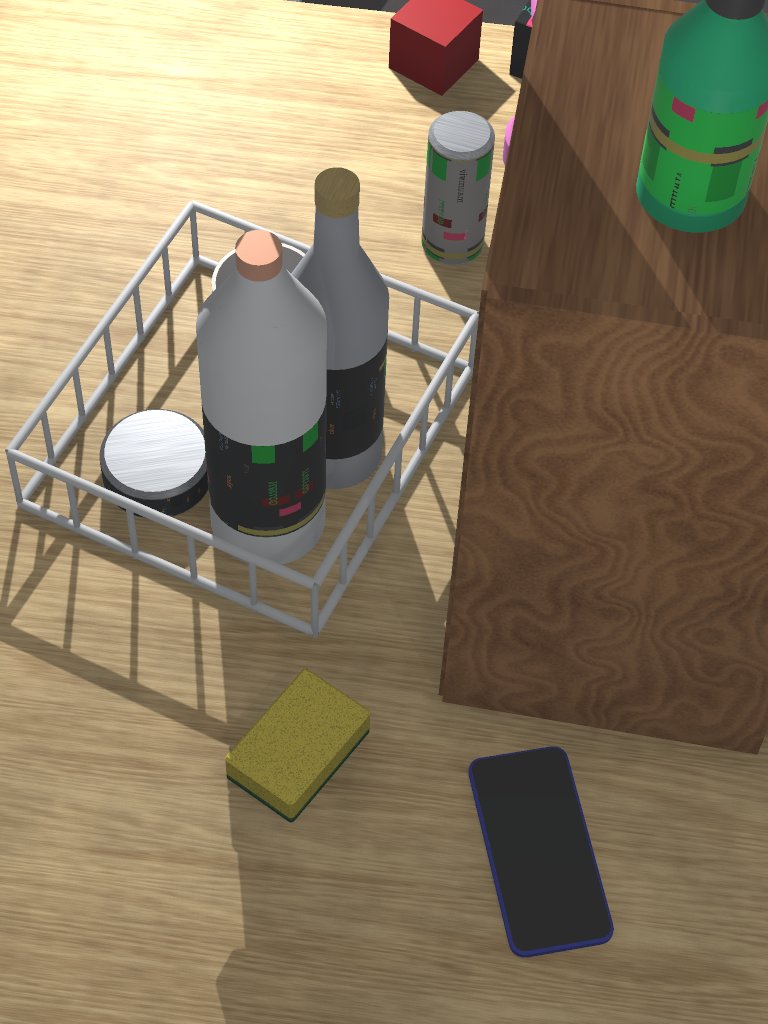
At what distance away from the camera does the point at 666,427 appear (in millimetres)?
1143

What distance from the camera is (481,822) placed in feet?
4.571

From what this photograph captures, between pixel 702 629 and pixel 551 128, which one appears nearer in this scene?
pixel 551 128

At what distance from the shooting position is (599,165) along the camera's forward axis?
1.135 meters

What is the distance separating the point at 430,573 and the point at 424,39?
52.2cm

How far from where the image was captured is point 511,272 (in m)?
1.088

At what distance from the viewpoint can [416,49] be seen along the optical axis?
1.775 meters

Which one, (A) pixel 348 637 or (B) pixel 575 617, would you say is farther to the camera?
(A) pixel 348 637

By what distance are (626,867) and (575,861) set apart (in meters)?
0.037

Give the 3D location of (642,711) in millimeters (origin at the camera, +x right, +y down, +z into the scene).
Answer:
(182, 141, 1414)

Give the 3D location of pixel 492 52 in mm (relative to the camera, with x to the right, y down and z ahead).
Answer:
(99, -420, 1831)

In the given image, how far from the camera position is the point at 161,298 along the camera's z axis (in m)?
1.648

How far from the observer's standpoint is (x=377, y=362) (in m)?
1.449

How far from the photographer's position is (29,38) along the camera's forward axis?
1824 mm

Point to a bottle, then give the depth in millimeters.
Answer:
[348,329], 1399 millimeters

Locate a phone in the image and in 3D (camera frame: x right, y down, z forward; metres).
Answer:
(540, 852), at (0.108, 0.235, 1.380)

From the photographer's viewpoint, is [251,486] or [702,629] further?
[251,486]

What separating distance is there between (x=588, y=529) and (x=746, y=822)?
0.295 m

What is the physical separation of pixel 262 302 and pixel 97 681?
33.0 cm
